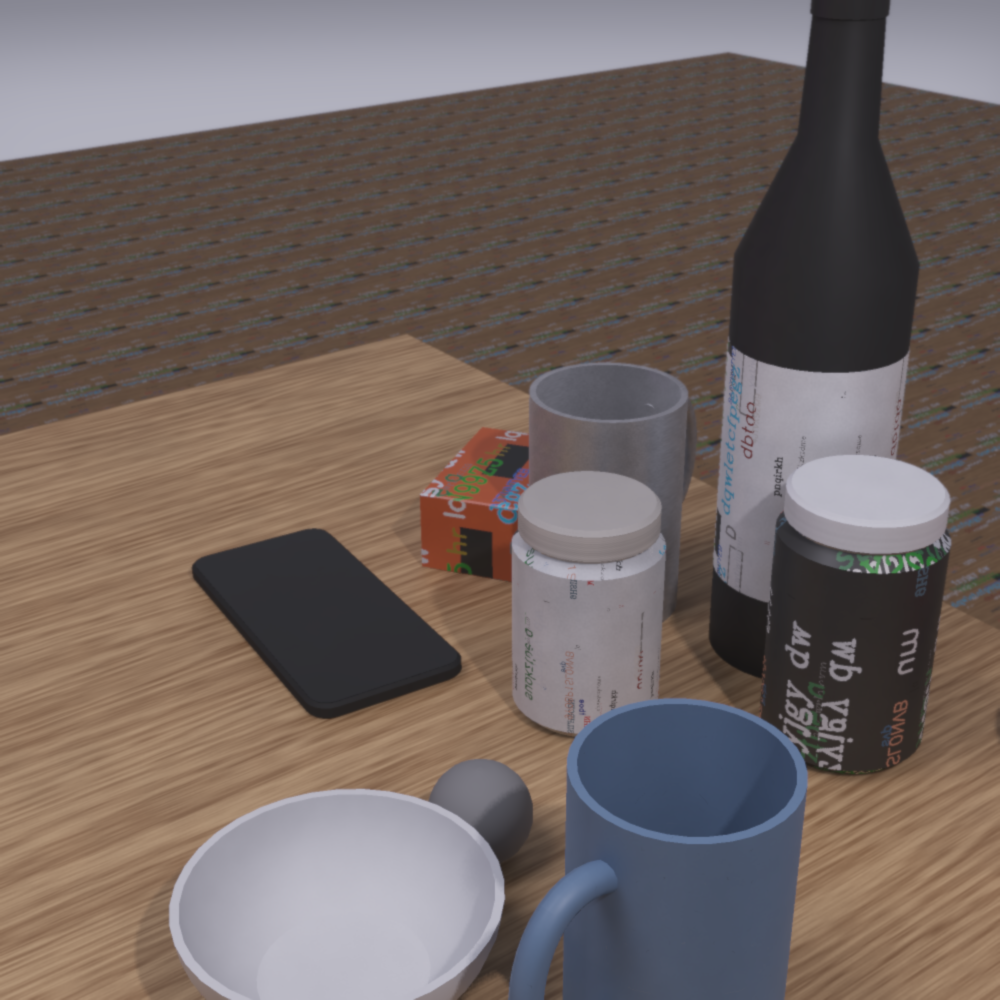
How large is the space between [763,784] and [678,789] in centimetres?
3.1

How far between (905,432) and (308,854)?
2.487 meters

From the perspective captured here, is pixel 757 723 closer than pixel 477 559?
Yes

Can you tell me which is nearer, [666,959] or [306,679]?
[666,959]

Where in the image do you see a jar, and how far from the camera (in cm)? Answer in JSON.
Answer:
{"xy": [586, 598], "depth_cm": 59.2}

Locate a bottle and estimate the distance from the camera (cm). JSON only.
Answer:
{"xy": [811, 317], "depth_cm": 58.9}

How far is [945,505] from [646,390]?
0.188 m

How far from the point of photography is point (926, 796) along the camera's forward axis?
23.30 inches

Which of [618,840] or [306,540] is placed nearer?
[618,840]

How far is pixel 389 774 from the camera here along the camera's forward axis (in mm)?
607

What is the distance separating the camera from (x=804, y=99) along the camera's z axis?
58.3 centimetres

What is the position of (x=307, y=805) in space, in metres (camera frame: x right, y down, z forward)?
(-0.069, 0.110, 0.531)

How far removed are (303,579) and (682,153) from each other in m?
4.396

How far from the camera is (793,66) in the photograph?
630.4cm

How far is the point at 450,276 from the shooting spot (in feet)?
12.274

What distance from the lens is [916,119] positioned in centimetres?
535.5

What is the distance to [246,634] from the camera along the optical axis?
69.4 centimetres

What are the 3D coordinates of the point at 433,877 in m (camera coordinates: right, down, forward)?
(-0.024, 0.134, 0.525)

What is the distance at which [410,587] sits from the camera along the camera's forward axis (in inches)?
29.31
